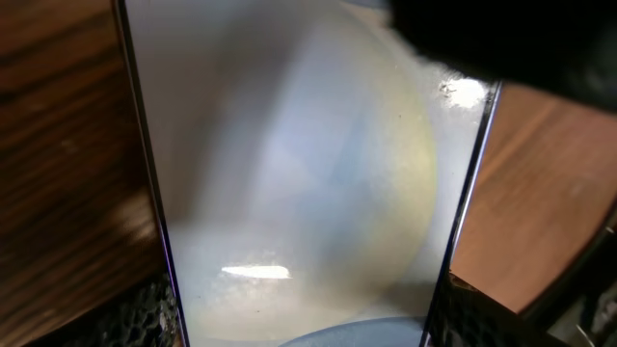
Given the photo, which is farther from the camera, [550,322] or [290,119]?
[550,322]

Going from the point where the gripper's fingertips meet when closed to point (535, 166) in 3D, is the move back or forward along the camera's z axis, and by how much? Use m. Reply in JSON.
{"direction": "forward", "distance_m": 0.080}

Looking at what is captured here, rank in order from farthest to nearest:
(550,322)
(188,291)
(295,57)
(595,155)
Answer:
(550,322)
(595,155)
(188,291)
(295,57)

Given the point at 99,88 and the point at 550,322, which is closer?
the point at 99,88

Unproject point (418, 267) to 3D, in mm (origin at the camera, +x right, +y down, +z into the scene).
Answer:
(28, 24, 81)

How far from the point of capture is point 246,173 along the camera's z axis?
0.230 feet

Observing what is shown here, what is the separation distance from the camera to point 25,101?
0.064m

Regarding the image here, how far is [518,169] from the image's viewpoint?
168mm

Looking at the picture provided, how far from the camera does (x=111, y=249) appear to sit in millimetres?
84

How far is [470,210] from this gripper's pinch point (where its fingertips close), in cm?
10.8

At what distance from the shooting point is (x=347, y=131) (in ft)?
0.216

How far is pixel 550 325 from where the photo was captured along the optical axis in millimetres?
270

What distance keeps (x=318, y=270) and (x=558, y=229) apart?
0.763 feet

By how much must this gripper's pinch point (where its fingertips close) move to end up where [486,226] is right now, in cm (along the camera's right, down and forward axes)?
(10.1, -0.5, 8.0)

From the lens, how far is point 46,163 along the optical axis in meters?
0.070

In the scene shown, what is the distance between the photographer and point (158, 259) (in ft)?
0.303

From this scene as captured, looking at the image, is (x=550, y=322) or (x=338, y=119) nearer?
(x=338, y=119)

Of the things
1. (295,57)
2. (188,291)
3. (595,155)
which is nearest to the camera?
(295,57)

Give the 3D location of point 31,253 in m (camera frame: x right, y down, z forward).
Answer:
(-0.068, 0.019, 0.076)

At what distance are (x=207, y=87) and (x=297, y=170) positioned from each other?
0.025m

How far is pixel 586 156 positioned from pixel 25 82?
0.275 m

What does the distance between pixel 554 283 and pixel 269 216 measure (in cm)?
30.3

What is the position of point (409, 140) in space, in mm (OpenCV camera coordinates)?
(21, -7, 67)

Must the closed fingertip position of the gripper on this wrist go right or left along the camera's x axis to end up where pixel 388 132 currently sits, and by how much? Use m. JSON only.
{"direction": "right", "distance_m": 0.018}

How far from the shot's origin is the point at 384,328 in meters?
0.090

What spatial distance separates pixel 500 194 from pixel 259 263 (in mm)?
147

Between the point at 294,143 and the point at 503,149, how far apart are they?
0.435 feet
